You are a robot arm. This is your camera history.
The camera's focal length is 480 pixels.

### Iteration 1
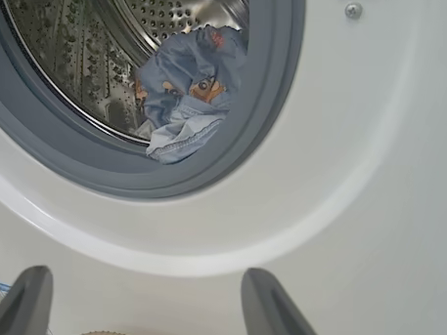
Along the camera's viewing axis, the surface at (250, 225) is 41.3cm out.
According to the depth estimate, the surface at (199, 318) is 48.0cm from the camera.
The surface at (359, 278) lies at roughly 37.6cm from the camera.

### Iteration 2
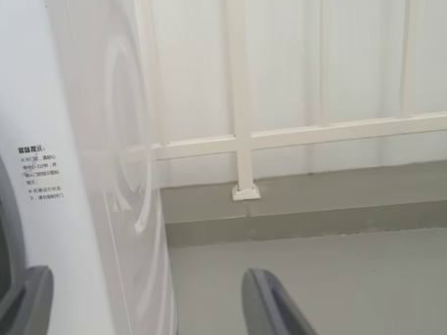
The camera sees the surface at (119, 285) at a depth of 44.9cm.
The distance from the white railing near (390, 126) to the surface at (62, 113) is 116.2cm.
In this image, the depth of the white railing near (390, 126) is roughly 138.3cm.
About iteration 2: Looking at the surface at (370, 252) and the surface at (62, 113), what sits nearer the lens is the surface at (62, 113).
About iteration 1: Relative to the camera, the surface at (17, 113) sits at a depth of 46.4cm.
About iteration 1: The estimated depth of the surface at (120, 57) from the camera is 74.5cm.
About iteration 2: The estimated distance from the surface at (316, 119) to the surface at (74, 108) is 110.1cm.
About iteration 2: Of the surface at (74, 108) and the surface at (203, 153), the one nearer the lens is the surface at (74, 108).
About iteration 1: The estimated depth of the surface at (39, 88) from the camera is 51.2cm.
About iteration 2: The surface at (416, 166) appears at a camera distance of 148.7cm.
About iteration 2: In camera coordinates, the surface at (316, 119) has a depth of 141.2cm.
